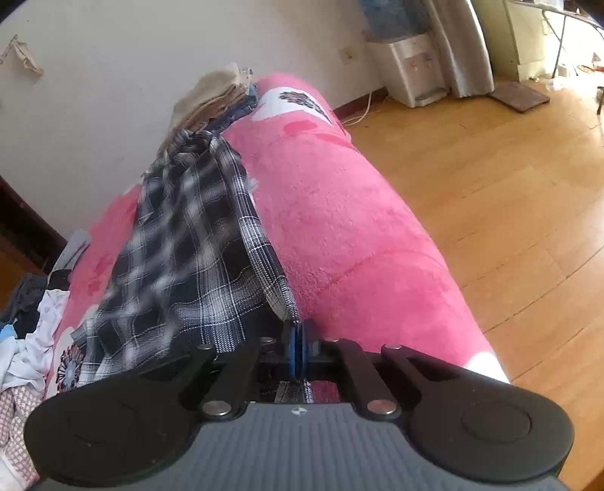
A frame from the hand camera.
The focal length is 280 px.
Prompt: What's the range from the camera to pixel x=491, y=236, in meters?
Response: The camera is 0.660m from pixel x=491, y=236.

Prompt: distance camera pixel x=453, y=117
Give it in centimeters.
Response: Its depth is about 102.0cm.

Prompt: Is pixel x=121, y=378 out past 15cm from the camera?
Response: nope

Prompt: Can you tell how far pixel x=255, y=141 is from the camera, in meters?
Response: 0.373m, roughly.

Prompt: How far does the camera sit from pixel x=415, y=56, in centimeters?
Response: Depth: 98.7cm.

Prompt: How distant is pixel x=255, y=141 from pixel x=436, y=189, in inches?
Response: Just about 27.8in.

